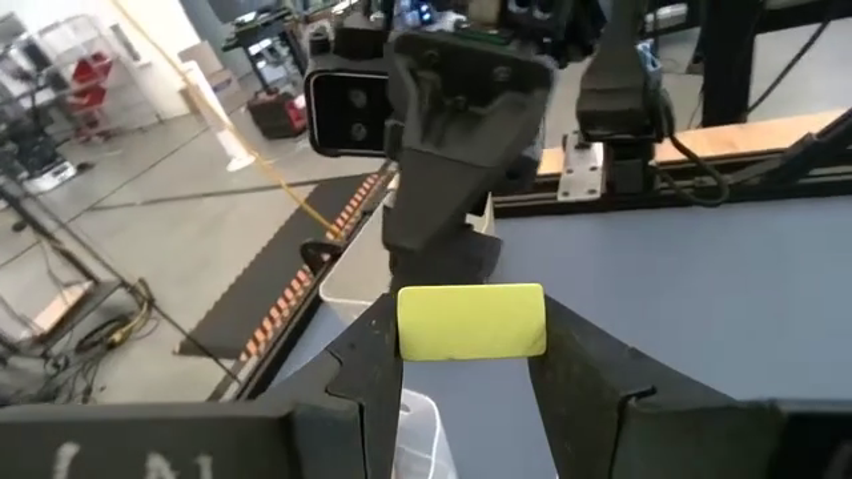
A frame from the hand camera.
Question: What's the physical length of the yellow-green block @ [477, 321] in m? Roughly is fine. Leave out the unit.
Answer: 0.03

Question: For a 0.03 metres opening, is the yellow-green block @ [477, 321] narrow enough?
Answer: yes

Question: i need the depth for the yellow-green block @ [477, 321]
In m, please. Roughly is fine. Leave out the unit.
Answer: 0.09

